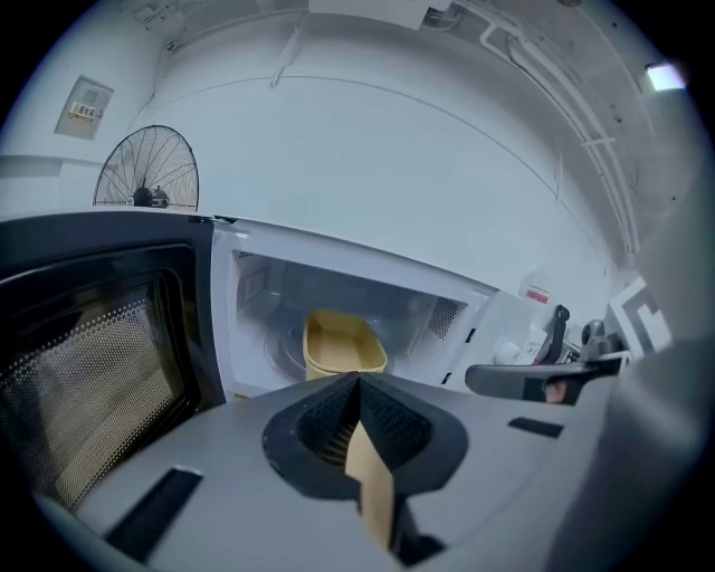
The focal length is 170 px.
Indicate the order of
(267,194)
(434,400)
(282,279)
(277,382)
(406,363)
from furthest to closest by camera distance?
(282,279), (406,363), (277,382), (267,194), (434,400)

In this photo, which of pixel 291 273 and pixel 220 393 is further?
pixel 291 273

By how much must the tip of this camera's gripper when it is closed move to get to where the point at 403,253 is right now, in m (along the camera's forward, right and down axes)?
(0.062, 0.040, -0.091)

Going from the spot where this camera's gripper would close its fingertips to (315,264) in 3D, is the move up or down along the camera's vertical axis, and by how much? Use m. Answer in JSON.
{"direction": "up", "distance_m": 0.077}

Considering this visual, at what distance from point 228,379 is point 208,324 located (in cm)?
9.8

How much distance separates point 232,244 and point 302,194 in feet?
0.28

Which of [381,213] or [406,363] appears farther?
[406,363]

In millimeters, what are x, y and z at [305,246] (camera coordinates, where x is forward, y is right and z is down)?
(157, -50, -41)

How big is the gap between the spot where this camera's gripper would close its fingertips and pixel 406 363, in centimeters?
24.2

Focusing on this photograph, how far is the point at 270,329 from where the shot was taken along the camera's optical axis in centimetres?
32.5

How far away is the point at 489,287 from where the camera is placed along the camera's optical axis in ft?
0.67

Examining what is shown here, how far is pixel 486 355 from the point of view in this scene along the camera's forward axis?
0.665 ft

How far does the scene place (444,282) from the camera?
0.19 metres

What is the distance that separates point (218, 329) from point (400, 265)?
219 mm

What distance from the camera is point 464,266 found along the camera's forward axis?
18.7 centimetres

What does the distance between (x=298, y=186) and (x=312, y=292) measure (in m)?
0.33

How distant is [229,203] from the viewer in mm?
133

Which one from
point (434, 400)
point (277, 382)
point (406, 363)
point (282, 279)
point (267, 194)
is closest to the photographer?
point (434, 400)

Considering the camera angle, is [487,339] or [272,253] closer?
[272,253]

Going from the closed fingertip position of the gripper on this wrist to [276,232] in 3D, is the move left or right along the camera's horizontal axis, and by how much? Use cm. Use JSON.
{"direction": "left", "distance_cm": 8.6}

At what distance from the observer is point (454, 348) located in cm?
23.0

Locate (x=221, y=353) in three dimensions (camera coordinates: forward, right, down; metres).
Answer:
(0.171, -0.170, 0.082)

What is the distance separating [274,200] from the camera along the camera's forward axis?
0.462 feet

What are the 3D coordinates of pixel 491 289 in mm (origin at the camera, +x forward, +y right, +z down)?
(204, 190, 2)

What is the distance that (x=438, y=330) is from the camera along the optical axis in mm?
256

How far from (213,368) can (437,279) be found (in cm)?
29.1

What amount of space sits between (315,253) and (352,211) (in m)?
0.05
